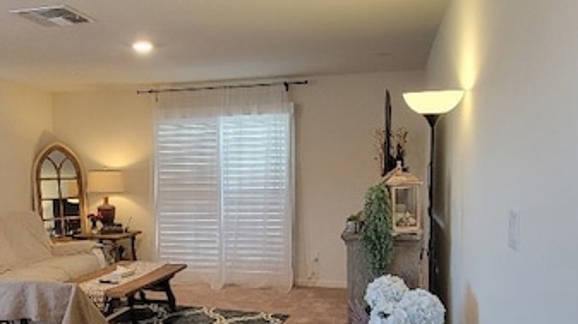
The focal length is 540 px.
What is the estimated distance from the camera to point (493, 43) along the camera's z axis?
216 centimetres

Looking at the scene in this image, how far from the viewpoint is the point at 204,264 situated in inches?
250

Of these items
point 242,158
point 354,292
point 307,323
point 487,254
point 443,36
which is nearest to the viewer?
point 487,254

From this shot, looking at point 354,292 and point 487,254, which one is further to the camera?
point 354,292

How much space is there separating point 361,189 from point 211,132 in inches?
71.8

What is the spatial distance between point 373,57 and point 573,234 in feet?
13.8

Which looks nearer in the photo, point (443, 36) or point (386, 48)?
point (443, 36)

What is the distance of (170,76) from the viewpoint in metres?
5.85

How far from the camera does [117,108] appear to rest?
664 cm

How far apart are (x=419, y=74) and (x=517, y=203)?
4.44 meters

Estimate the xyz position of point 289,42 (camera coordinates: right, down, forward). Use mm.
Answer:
(-18, -957, 4448)

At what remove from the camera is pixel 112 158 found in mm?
6677

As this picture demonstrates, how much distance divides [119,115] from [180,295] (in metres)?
2.43

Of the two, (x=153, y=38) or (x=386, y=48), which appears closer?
(x=153, y=38)

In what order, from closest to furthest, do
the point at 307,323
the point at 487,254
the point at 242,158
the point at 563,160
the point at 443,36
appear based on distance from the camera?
the point at 563,160
the point at 487,254
the point at 443,36
the point at 307,323
the point at 242,158

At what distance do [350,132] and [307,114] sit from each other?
0.52m

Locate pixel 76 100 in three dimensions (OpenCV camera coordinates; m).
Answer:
(-2.74, -0.80, 6.73)

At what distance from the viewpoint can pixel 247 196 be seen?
6234mm

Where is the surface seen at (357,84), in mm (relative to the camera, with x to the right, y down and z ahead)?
(725, -837, 6157)

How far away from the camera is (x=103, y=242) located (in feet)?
19.6

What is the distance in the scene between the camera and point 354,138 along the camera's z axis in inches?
243

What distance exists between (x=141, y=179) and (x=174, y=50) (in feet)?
8.22

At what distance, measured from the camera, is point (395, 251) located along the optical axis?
10.7 feet
